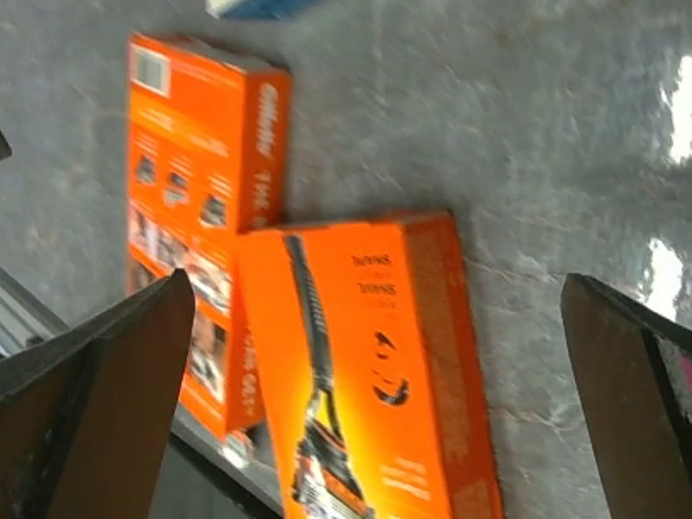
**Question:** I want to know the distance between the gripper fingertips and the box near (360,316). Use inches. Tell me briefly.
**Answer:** About 3.4 inches straight-line.

